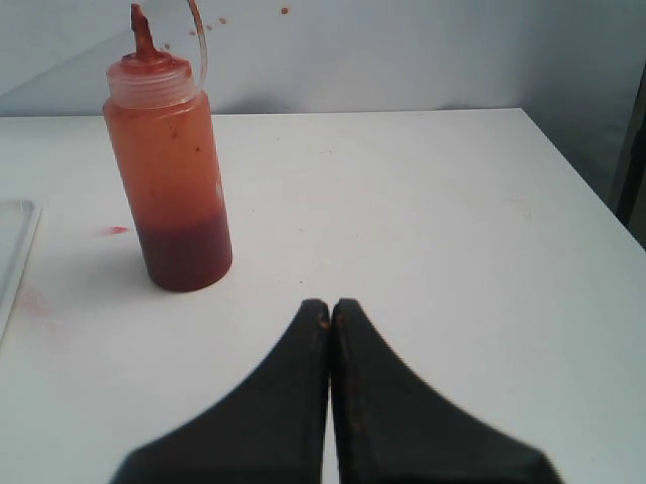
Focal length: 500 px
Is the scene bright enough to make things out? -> Yes, the scene is evenly and fairly brightly lit.
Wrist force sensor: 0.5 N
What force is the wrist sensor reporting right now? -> The wrist force sensor reads 0.5 N.
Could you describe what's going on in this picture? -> A red squeeze bottle with a pointed nozzle stands on a mostly empty white tabletop, with a few reddish smudges on the surface and some spots on the wall behind it. The edge of a pale, flat object shows at the far left. The dark gripper tips reach in from the bottom of the view.
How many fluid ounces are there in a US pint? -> 16 fluid ounces
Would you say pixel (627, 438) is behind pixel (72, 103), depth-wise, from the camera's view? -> no
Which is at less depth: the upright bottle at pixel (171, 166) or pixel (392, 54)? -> the upright bottle at pixel (171, 166)
